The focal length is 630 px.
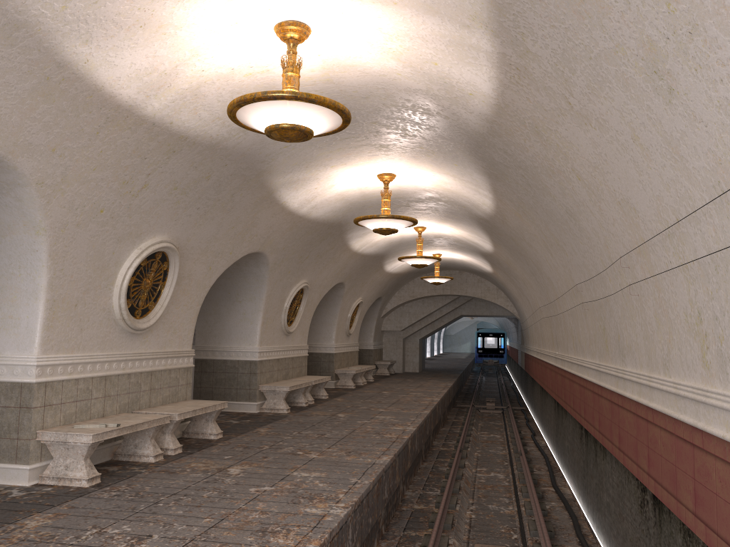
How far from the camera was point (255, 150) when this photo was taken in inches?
303

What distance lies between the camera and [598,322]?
717cm

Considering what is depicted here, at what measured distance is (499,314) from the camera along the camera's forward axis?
84.8ft

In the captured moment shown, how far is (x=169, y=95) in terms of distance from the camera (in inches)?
229

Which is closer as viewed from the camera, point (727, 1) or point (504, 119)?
point (727, 1)

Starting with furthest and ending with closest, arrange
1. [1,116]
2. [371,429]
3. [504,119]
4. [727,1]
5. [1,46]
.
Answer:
[371,429] → [504,119] → [1,116] → [1,46] → [727,1]

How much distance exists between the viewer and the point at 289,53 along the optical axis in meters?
5.19

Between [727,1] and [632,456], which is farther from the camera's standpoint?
[632,456]

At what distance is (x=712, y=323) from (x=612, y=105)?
1377 millimetres

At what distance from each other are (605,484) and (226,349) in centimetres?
723

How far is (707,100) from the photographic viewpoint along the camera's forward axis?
273 cm

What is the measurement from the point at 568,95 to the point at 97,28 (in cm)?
340

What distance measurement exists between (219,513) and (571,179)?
162 inches

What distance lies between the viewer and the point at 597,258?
6.19 metres

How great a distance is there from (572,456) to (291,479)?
6118 millimetres

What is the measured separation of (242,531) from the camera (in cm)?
477

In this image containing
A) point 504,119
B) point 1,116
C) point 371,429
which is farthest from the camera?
point 371,429

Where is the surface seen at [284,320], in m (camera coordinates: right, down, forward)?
(-1.68, 0.97, 13.15)

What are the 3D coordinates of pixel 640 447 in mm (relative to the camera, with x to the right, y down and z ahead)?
(2361, 1493, 5416)

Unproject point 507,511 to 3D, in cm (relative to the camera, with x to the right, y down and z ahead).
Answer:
(218, 364, 967)

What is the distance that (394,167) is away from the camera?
948cm

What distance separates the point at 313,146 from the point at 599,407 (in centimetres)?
477
